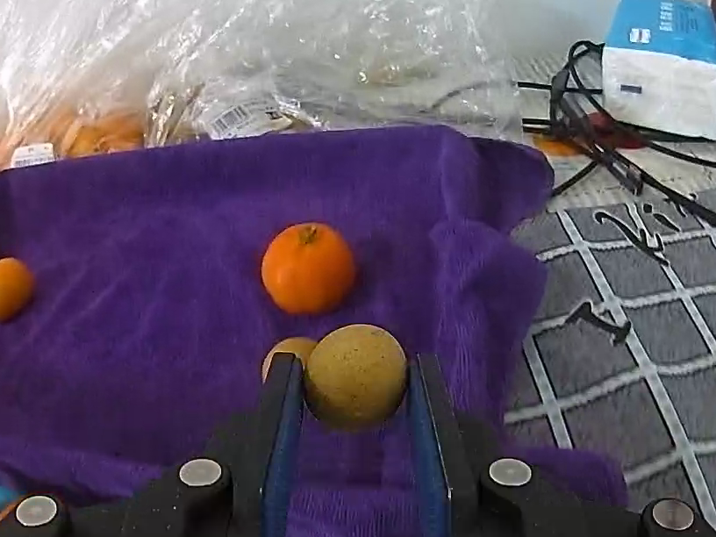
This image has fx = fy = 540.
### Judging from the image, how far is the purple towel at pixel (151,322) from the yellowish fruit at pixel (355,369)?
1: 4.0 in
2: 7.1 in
2

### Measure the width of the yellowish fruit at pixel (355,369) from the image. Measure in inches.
0.8 in

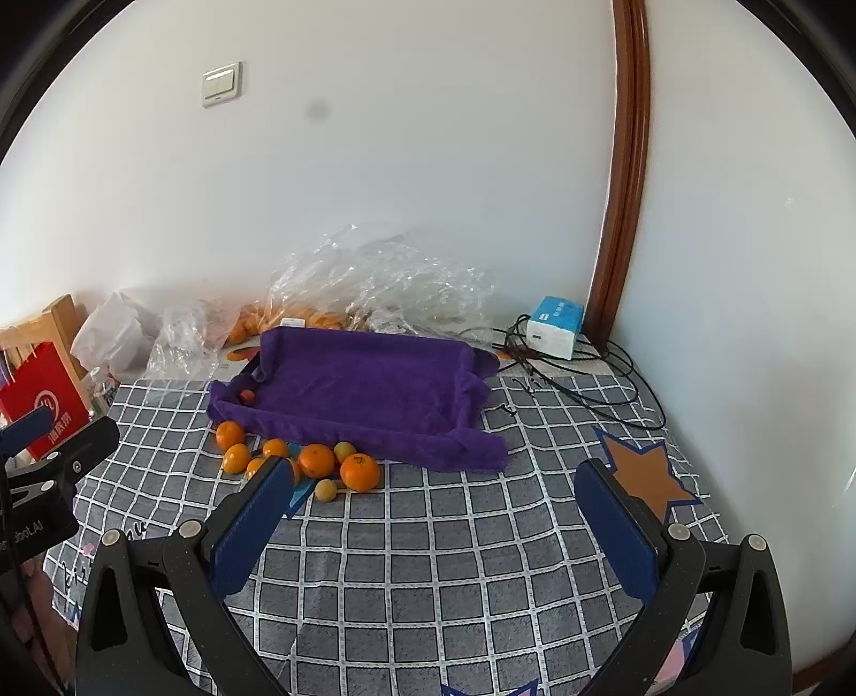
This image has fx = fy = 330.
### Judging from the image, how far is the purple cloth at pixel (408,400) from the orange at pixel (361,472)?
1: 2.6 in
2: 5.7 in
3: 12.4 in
2

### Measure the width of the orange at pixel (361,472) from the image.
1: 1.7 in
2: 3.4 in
1

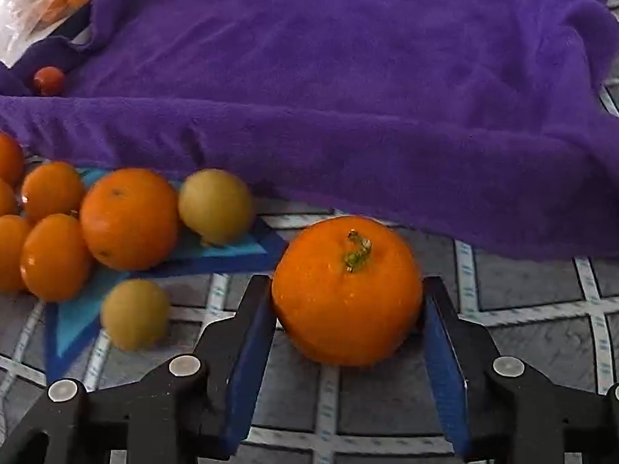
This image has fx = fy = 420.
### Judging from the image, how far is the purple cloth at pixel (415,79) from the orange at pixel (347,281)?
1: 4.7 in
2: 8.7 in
1

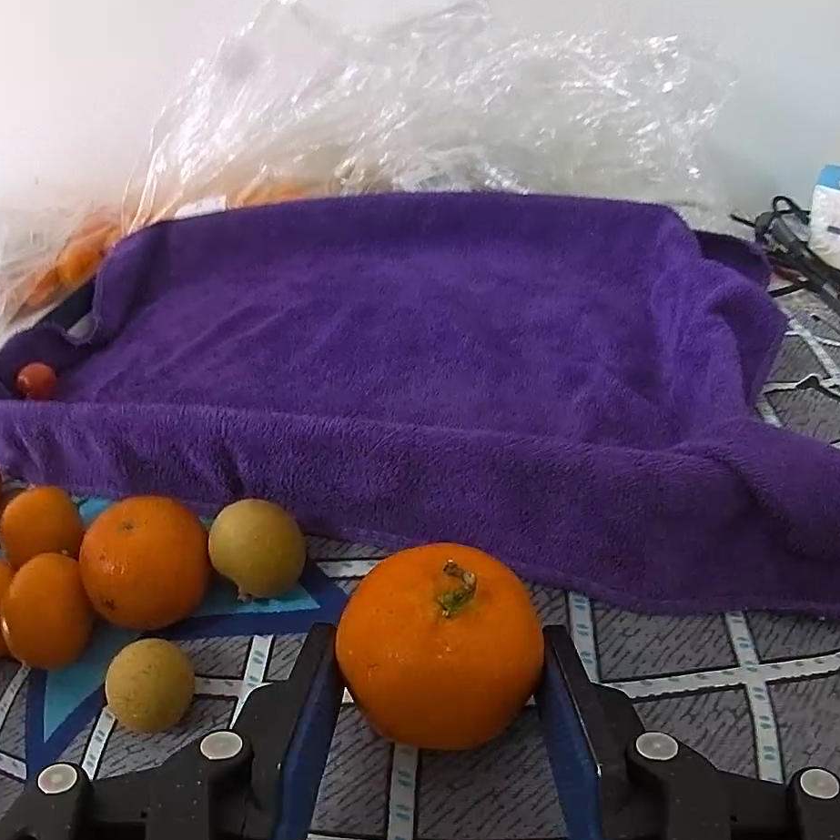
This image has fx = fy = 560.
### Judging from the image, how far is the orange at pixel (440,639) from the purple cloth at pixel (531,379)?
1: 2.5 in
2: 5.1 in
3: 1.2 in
2

